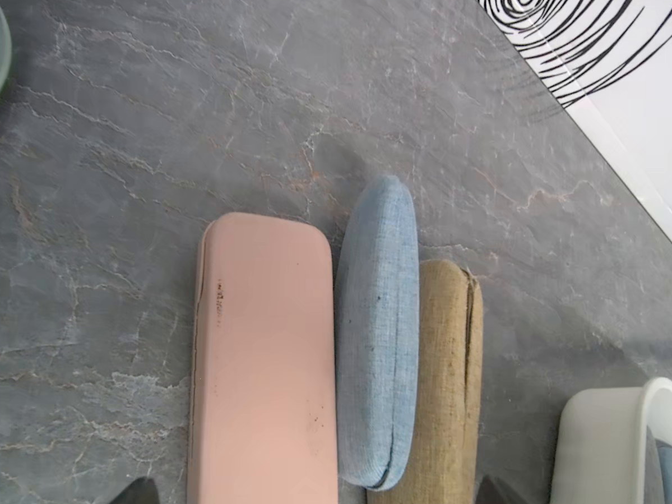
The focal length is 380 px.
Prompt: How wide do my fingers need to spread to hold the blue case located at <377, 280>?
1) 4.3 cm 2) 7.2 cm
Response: 1

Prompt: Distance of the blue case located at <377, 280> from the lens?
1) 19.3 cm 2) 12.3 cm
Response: 1

